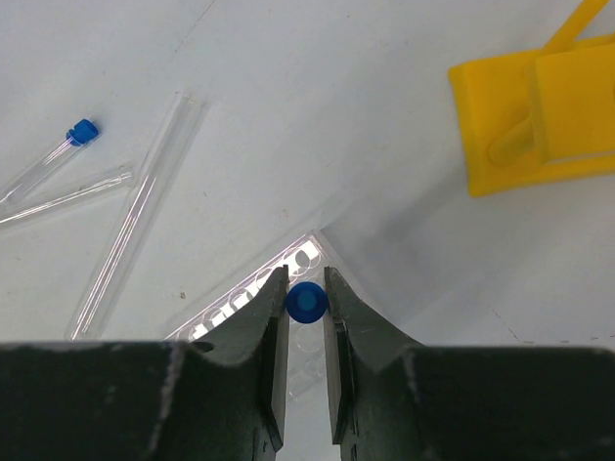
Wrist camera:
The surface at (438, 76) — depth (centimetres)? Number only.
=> 23.0
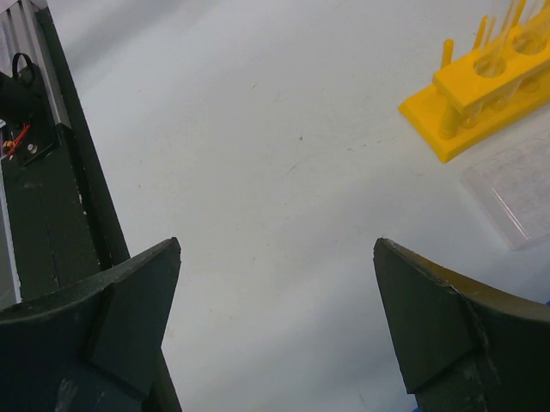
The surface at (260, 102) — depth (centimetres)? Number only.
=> 42.0
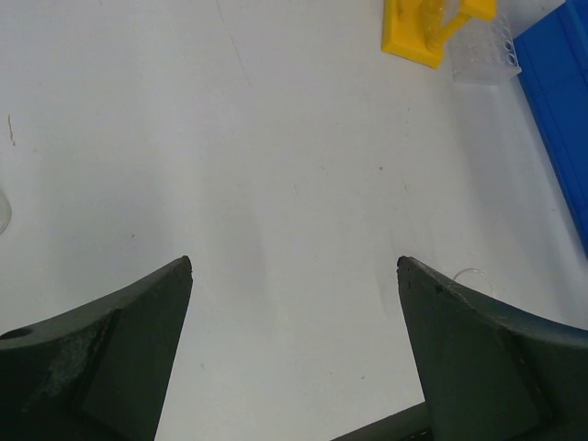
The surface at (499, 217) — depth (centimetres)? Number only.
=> 43.8
